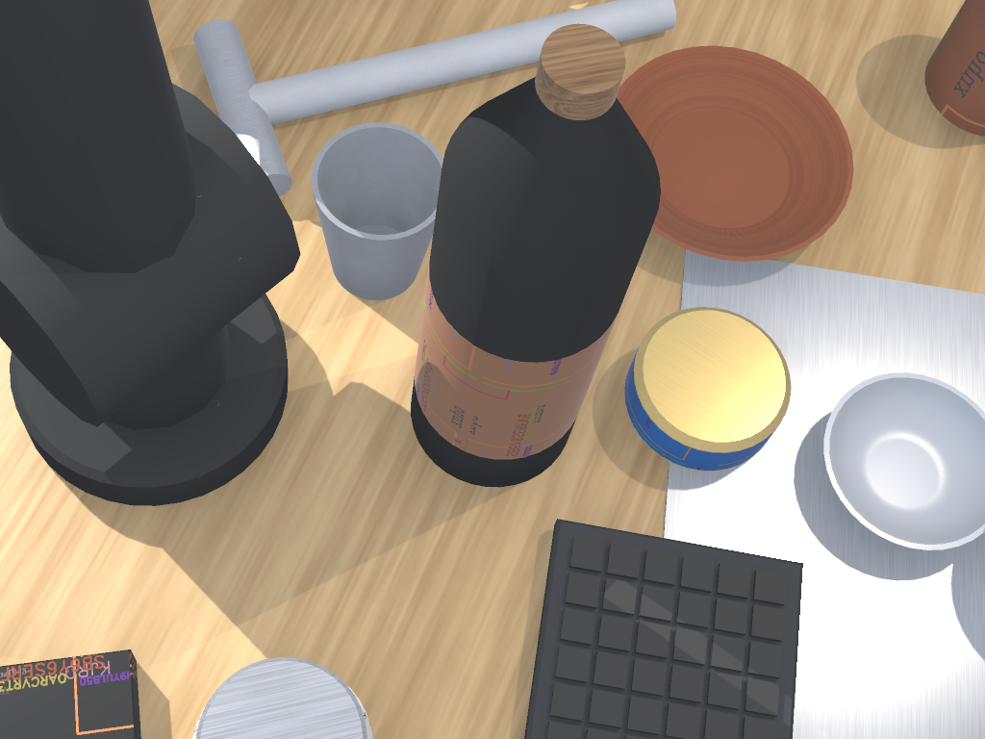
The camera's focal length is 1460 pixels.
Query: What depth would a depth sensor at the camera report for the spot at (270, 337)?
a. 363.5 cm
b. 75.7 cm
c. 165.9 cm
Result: b
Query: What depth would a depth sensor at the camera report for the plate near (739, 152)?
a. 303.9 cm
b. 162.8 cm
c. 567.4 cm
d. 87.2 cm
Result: d
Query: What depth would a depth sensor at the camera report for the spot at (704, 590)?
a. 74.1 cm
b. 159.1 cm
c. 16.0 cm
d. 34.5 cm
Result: a
